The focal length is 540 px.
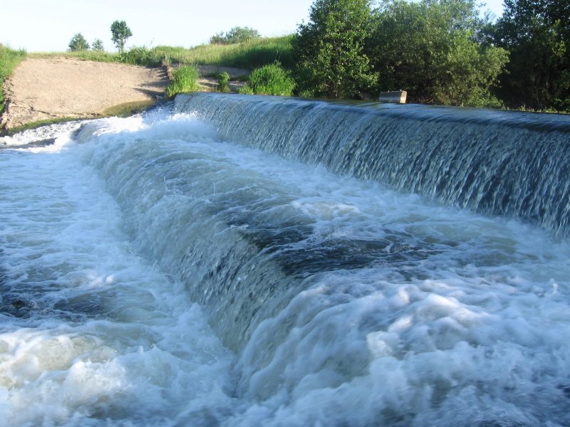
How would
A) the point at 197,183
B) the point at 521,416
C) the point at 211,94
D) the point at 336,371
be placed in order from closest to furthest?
1. the point at 521,416
2. the point at 336,371
3. the point at 197,183
4. the point at 211,94

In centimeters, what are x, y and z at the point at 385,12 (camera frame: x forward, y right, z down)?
(1566, 293, -585)

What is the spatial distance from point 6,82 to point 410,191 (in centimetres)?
1427

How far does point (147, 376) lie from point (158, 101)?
44.3 feet

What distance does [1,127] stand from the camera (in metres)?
13.6

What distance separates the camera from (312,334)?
289 centimetres

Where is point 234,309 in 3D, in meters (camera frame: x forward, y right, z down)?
(3.71, -0.35, 0.67)

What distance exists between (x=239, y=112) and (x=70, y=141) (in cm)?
444

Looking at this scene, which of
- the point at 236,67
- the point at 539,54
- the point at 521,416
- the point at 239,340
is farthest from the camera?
the point at 236,67

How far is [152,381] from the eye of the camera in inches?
125

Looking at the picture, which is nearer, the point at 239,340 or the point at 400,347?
the point at 400,347

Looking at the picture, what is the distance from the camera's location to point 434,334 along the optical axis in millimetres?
2727

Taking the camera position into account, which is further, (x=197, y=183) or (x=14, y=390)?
(x=197, y=183)

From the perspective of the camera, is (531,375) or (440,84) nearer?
(531,375)

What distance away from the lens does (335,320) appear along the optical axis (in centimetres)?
290

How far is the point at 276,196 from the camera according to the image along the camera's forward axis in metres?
5.64

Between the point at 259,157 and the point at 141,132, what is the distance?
3665 millimetres

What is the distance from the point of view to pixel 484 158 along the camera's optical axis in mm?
5480

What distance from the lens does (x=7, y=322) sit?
3.83 m

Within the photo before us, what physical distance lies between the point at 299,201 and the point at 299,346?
105 inches

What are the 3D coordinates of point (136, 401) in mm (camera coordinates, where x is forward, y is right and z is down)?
(2967, -818, 1038)

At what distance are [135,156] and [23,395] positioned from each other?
560 cm

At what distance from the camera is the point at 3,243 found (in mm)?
5453
